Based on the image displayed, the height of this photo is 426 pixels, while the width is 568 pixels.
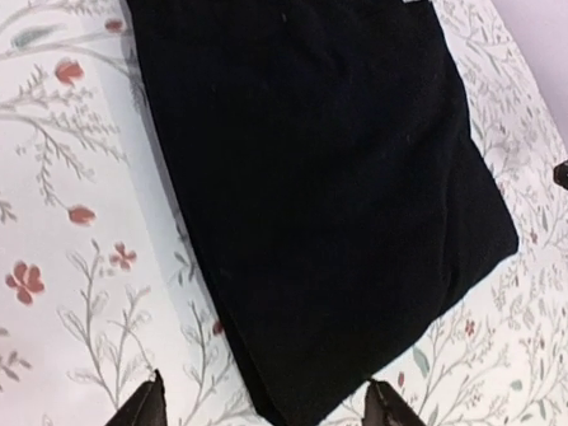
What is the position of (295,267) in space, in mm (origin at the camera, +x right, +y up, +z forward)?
(6, -29, 226)

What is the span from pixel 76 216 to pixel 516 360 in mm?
369

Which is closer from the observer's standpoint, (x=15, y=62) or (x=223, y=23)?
(x=15, y=62)

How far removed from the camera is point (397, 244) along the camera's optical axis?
0.267 metres

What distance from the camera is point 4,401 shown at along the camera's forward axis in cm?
13.8

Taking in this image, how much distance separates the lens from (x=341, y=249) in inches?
9.69

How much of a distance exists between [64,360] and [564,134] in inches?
29.44

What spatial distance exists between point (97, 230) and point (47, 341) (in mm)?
54

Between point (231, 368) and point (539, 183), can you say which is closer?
point (231, 368)

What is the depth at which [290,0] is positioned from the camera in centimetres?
27.6

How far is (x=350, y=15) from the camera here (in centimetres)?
31.2

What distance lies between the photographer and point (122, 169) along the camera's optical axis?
0.639 feet

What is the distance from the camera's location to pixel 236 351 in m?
0.203

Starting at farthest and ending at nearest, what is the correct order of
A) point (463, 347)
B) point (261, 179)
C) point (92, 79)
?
point (463, 347), point (261, 179), point (92, 79)

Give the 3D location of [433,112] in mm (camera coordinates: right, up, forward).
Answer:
(120, 79, 326)

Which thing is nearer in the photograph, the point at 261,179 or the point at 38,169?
the point at 38,169

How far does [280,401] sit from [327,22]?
25.0cm

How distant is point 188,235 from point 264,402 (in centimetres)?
9.0

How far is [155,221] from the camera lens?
198 mm

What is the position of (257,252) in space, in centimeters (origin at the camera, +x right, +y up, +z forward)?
(-1.3, -2.0, 21.6)

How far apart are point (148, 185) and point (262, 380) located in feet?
0.346

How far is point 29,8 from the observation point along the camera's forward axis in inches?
7.24

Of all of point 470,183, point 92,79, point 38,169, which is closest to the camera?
point 38,169
